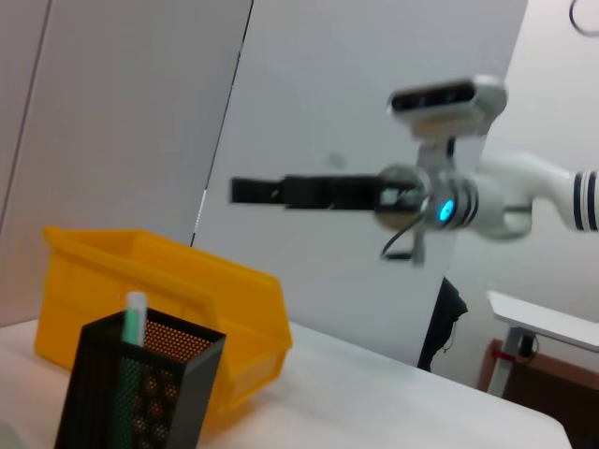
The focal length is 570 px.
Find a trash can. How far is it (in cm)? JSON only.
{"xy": [187, 289], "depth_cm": 46.5}
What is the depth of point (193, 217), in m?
0.936
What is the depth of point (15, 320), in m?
0.601
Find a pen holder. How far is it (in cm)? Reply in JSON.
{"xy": [140, 383], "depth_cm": 34.2}
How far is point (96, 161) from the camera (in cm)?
65.6
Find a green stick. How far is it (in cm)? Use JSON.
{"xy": [135, 313], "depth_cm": 38.2}
